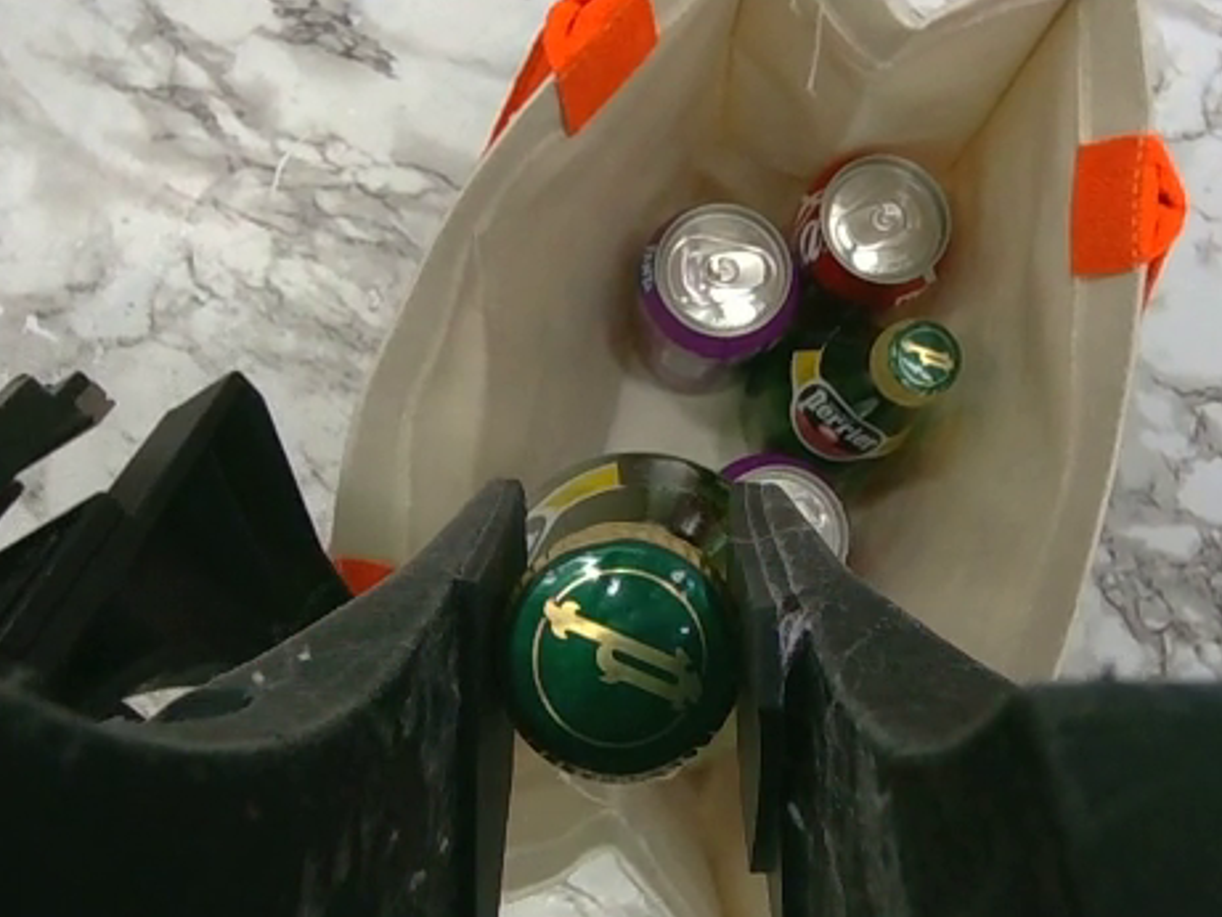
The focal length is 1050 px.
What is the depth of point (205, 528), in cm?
20.7
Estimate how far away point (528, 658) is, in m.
0.113
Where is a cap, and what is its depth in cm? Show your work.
Position in the image: (618, 640)
Edges: (620, 526), (620, 780)
Apparent span = 780 − 526 = 254 px
True span ≈ 2.7 cm
Distance = focal length × true span / apparent span = 1050 × 2.7 / 254 = 11.2 cm
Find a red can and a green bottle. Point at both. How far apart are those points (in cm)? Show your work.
Red can: pixel (873, 229), depth ≈ 42.4 cm
Green bottle: pixel (838, 396), depth ≈ 38.9 cm
Difference in the image plane ≈ 6.9 cm
Depth difference = 42.4 − 38.9 = 3.5 cm
Straight-line distance = √(difference in the image plane² + depth difference²) = √(6.9² + 3.5²) = 7.7 cm
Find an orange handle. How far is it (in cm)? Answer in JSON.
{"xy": [597, 38], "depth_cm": 28.0}
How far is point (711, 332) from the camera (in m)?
0.412
